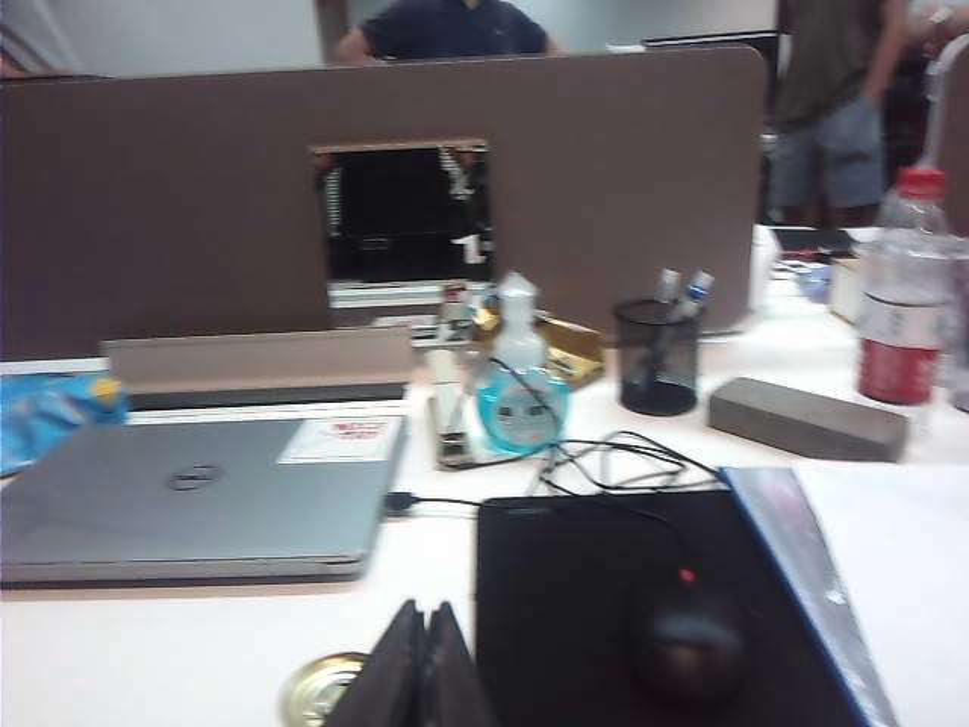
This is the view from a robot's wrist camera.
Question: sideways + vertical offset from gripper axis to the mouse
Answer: Right: 0.106 m, down: 0.229 m

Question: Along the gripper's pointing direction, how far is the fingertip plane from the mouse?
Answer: Roughly 0.170 m

